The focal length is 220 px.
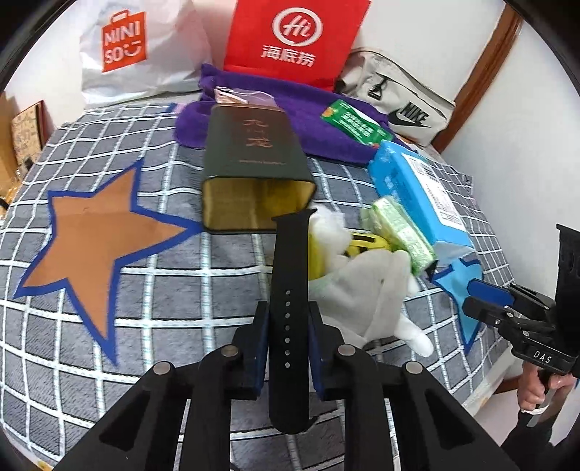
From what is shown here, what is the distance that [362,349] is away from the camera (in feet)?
0.52

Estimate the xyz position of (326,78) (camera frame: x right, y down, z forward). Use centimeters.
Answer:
(8.0, -34.4, 34.0)

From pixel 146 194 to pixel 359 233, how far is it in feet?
0.68

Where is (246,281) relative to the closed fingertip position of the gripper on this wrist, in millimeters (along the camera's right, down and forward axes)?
(-29, -13, 31)

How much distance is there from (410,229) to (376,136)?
22.3 centimetres

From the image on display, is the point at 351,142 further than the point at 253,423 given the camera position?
Yes

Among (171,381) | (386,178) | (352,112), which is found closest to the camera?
(171,381)

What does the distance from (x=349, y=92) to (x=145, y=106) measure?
1.357 feet

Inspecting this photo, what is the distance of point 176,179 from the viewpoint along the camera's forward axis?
188 millimetres

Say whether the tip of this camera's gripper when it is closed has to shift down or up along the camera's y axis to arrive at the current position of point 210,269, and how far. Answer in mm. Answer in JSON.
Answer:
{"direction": "up", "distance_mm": 22}

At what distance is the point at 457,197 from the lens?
0.38 m

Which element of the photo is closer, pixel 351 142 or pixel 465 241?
pixel 465 241

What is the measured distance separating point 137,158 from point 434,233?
1.039ft

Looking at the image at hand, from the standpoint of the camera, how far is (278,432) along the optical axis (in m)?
0.11

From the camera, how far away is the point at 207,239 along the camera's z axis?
17.0 centimetres

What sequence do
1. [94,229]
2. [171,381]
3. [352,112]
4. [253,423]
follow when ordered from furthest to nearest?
[352,112] → [94,229] → [253,423] → [171,381]

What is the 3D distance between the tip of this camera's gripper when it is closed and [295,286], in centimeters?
1.6

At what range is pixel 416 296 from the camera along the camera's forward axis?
0.647ft

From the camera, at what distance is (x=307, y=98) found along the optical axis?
0.36 metres

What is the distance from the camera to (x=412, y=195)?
204 mm

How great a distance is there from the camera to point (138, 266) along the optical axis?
0.14m

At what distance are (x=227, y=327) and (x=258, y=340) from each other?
0.06 m

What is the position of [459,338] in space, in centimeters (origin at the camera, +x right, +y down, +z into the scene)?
(20.6, 10.3, 19.1)

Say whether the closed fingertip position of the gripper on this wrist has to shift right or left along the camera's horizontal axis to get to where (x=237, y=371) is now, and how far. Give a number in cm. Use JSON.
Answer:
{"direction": "left", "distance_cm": 1.7}

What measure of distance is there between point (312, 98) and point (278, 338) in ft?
1.41

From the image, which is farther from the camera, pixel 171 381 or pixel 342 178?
pixel 342 178

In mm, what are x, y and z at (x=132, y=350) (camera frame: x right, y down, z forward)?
(-102, 65, 112)
